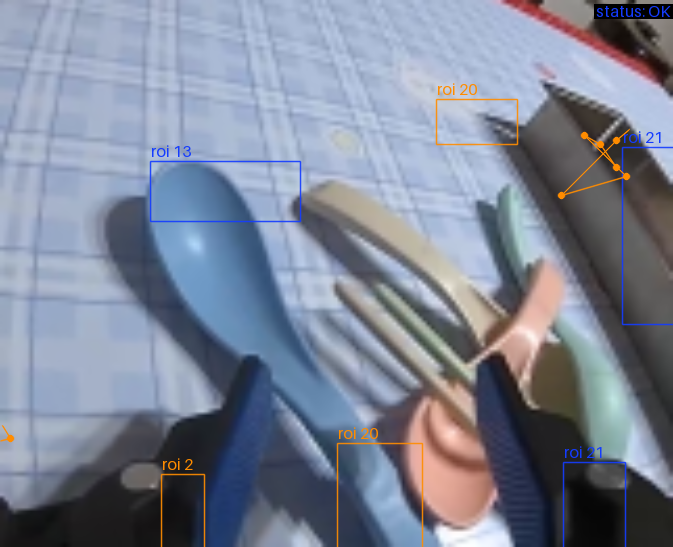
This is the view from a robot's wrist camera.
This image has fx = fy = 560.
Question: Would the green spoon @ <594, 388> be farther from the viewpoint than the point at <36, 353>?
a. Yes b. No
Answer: a

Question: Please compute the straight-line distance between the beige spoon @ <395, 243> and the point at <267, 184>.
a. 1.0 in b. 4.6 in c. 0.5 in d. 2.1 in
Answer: d

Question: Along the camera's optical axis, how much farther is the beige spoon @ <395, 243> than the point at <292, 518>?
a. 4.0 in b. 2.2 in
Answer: b

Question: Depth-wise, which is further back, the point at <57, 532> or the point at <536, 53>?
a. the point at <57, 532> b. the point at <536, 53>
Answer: b

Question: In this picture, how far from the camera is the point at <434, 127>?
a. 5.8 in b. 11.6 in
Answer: b

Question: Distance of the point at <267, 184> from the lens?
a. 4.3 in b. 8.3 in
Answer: b

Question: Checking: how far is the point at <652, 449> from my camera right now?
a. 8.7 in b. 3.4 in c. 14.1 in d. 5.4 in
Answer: a

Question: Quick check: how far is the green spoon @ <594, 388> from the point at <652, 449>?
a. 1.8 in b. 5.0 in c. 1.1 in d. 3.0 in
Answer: d

